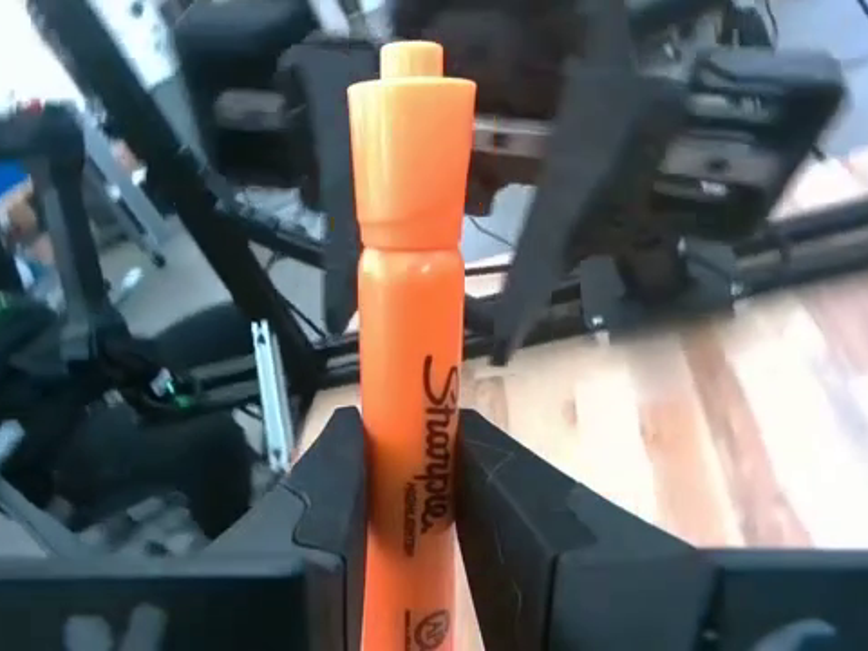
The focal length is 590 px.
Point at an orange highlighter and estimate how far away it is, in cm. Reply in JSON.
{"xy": [411, 109], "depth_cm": 7.7}
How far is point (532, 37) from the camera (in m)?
0.16
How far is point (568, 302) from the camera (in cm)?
53.9
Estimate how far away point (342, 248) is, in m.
0.16
